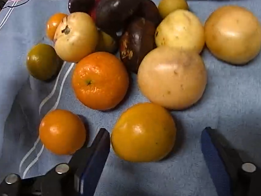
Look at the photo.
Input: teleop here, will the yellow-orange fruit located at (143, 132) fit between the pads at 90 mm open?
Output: yes
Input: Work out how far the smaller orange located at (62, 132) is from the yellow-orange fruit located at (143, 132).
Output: approx. 66 mm
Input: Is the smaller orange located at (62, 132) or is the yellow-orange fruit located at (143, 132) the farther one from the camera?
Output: the smaller orange
